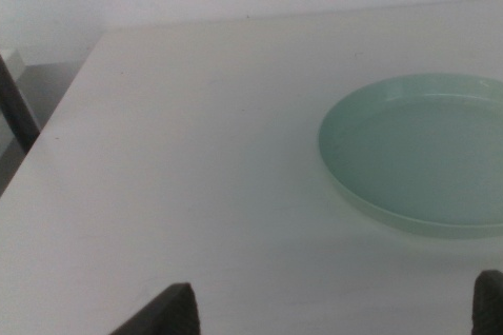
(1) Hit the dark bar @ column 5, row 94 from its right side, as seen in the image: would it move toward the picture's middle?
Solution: No
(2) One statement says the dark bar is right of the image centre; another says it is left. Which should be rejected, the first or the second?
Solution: The first
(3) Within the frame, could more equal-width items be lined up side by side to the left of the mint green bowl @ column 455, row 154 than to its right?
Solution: Yes
